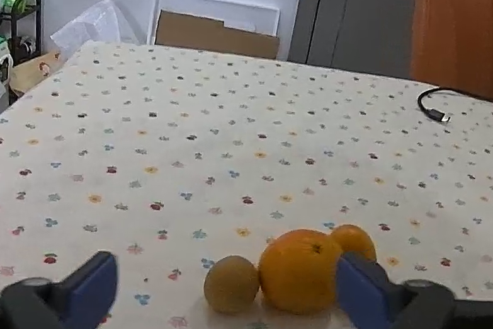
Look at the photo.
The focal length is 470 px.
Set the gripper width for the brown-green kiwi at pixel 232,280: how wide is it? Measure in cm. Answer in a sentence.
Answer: Width-wise, the brown-green kiwi at pixel 232,280 comes in at 2.4 cm.
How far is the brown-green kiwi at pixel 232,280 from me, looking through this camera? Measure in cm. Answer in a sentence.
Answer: In this image, the depth of the brown-green kiwi at pixel 232,280 is roughly 20.2 cm.
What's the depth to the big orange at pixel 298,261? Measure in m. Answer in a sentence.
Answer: Measured from the camera, the big orange at pixel 298,261 is 0.201 m away.
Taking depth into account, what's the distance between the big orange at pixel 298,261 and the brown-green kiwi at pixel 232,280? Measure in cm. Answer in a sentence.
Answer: The brown-green kiwi at pixel 232,280 lies at a distance from the big orange at pixel 298,261 of about 3.0 cm.
